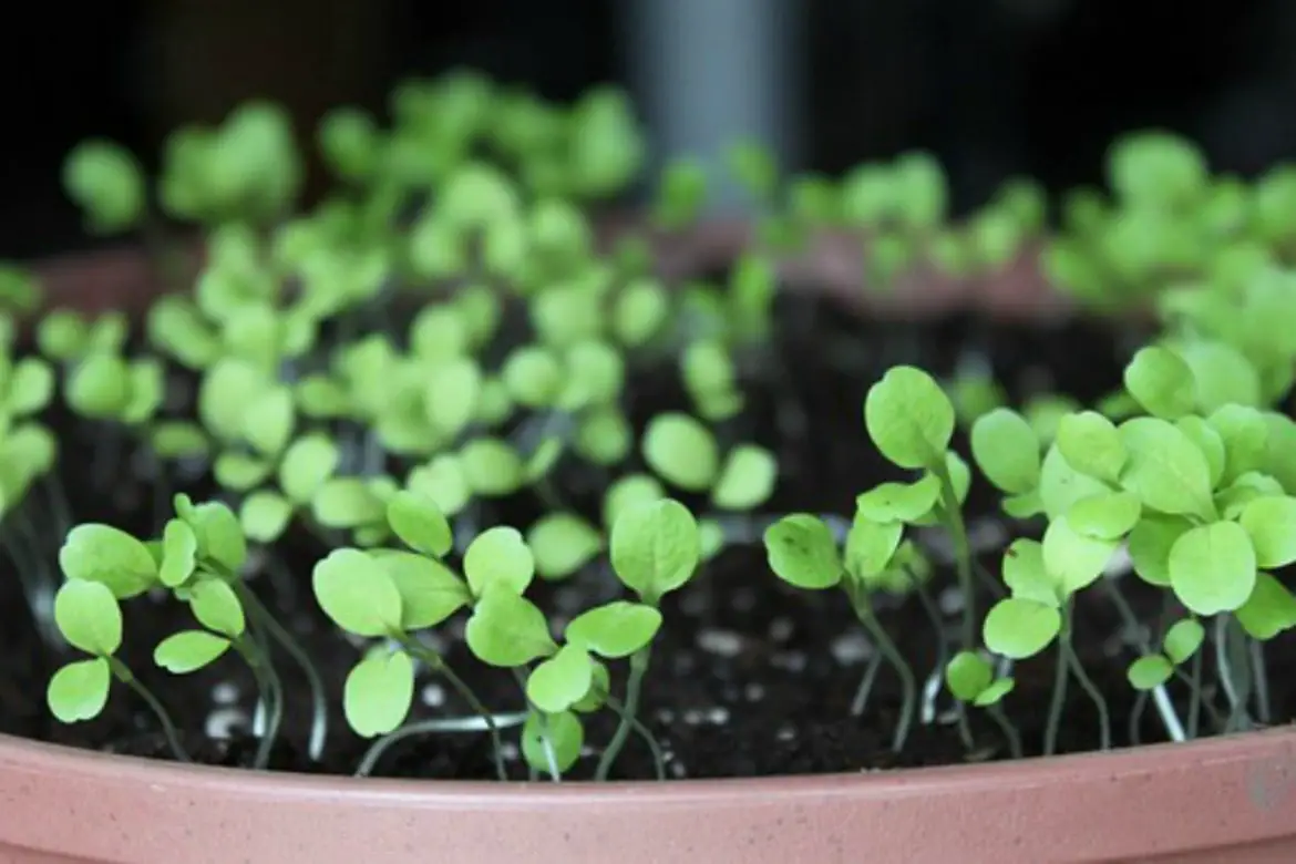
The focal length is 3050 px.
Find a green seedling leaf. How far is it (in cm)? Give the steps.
Location: (655, 548)
Endpoints: (645, 602), (665, 499)
Span in the image = √((665 − 645)² + (602 − 499)²) = 105 px
Actual span ≈ 1.1 cm
Distance from the camera = focal length × actual span / span in the image = 3050 × 1.1 / 105 = 32.0 cm
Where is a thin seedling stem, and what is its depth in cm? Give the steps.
Location: (627, 713)
Endpoints: (602, 780), (648, 647)
Span in the image = √((648 − 602)² + (780 − 647)²) = 141 px
Actual span ≈ 1.5 cm
Distance from the camera = focal length × actual span / span in the image = 3050 × 1.5 / 141 = 32.4 cm
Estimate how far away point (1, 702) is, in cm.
37.9
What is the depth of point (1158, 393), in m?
0.343
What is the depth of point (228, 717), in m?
0.379
